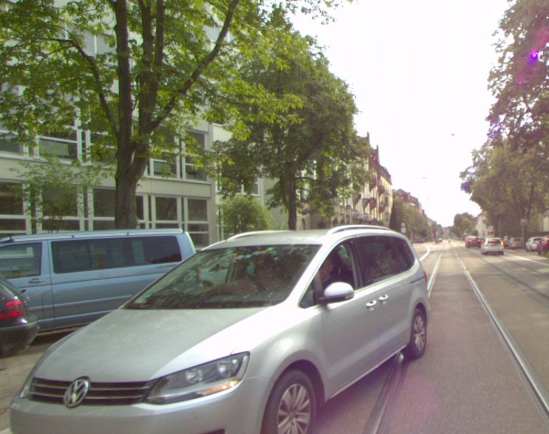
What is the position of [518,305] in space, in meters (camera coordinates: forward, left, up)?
(9.97, -5.58, -2.05)

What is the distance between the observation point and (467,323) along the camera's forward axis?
8476mm

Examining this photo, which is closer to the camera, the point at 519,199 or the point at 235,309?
the point at 235,309

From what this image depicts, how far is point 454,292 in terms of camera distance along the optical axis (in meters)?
13.3

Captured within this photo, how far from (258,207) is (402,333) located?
27036 mm

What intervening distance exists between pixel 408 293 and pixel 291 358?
2.57m

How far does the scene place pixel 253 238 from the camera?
31.9 m

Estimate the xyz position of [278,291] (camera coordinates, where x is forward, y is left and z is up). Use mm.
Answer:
(5397, -93, -803)

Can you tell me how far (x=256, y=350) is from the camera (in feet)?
11.0

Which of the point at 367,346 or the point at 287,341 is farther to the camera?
the point at 367,346

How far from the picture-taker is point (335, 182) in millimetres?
27932

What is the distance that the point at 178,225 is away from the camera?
3198 centimetres

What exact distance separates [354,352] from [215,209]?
85.1 ft

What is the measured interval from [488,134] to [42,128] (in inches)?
795

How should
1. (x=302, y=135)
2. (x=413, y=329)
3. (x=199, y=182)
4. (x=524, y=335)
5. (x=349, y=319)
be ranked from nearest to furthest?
(x=349, y=319), (x=413, y=329), (x=524, y=335), (x=302, y=135), (x=199, y=182)

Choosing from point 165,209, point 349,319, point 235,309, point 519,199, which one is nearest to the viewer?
point 349,319

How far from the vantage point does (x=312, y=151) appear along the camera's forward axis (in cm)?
2697

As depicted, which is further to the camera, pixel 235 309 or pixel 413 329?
pixel 413 329

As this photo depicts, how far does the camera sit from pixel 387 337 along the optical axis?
473cm

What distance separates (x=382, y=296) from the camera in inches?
199

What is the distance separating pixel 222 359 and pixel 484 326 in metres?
6.42

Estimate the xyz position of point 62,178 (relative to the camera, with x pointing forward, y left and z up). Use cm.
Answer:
(2309, 775, 144)

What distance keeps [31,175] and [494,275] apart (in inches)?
723
